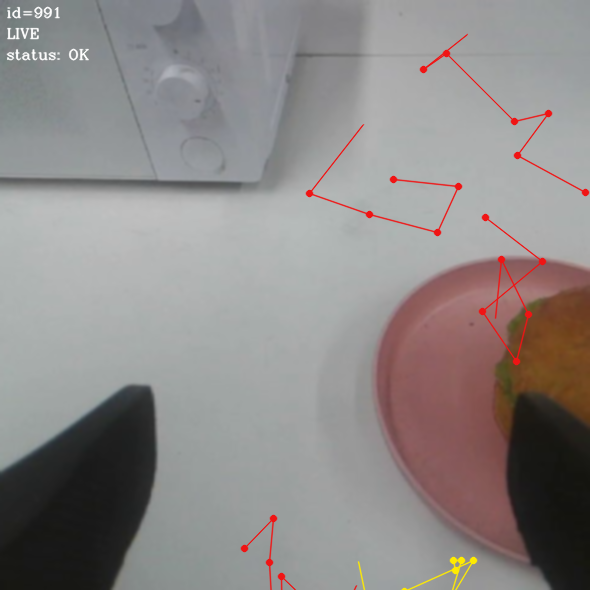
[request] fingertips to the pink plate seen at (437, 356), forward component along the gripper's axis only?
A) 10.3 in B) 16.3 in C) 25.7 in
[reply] A
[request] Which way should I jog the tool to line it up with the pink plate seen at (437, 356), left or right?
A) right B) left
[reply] A
